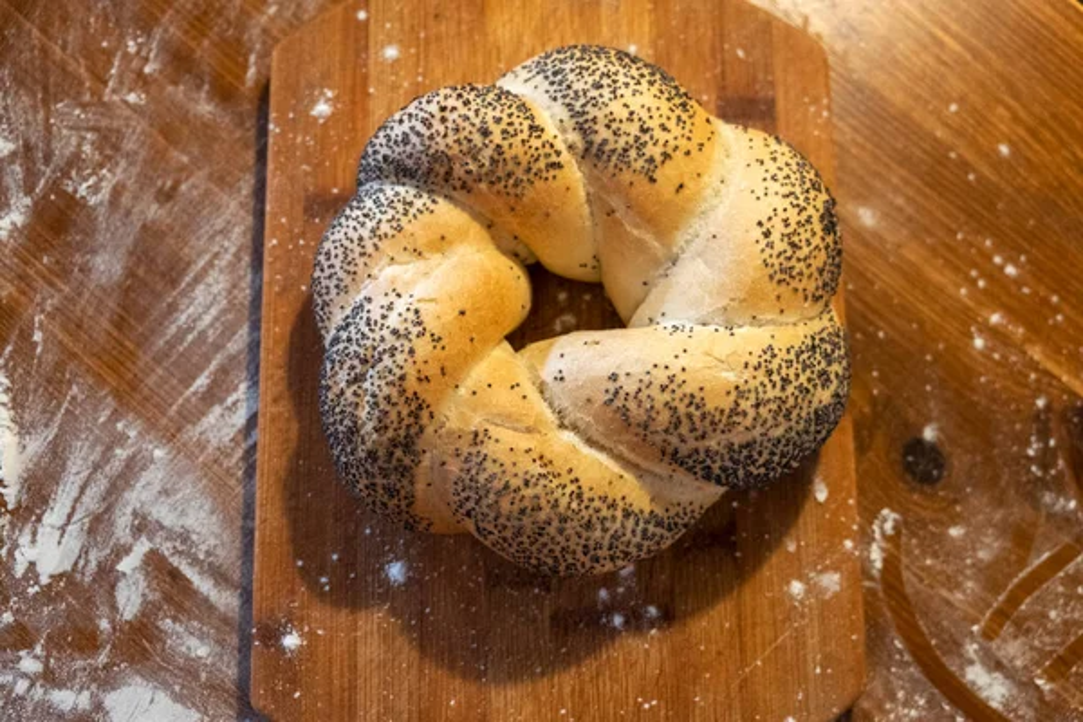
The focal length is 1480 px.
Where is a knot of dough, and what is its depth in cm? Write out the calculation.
Pixel: (576, 396)
Opposite edges: (323, 374), (840, 251)
Size in pixels = √((840 - 323)² + (374 - 251)²) = 531 px
Real size ≈ 19.0 cm
Distance from the camera = focal length · real size / size in pixels = 1480 · 19.0 / 531 = 53.0 cm
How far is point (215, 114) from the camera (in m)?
0.628
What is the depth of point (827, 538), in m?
0.577
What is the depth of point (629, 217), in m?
0.533
